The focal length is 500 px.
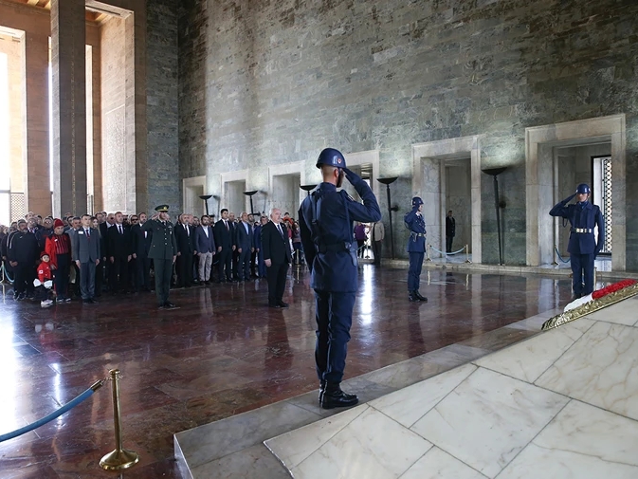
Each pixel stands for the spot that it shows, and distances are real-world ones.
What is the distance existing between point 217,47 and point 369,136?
32.0 ft

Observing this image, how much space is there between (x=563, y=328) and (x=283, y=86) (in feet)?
56.0

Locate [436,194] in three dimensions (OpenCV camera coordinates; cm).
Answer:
(365, -138, 1540)

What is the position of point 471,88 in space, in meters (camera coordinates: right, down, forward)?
(4.16, -4.11, 13.54)

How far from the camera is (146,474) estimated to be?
2876mm

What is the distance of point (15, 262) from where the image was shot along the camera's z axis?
989cm

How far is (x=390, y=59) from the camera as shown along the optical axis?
1537 cm

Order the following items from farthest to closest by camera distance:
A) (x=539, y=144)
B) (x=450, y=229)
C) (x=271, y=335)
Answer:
1. (x=450, y=229)
2. (x=539, y=144)
3. (x=271, y=335)

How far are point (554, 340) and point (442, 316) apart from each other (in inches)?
166

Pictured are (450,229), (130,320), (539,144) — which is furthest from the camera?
(450,229)

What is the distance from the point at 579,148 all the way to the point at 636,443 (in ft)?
53.3

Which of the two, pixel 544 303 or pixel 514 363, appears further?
pixel 544 303

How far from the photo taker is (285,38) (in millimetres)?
18663

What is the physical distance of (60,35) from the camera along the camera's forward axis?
18139 millimetres

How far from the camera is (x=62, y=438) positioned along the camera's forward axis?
338 centimetres

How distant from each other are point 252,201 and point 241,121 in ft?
11.1

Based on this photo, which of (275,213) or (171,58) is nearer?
(275,213)

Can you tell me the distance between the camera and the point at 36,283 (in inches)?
353

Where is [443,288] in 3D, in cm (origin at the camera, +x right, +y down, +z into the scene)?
(252, 100, 1007)

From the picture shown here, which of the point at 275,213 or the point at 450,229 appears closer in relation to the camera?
the point at 275,213

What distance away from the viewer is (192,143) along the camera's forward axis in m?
23.2

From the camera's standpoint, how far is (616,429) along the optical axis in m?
2.23

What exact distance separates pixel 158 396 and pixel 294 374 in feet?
3.99
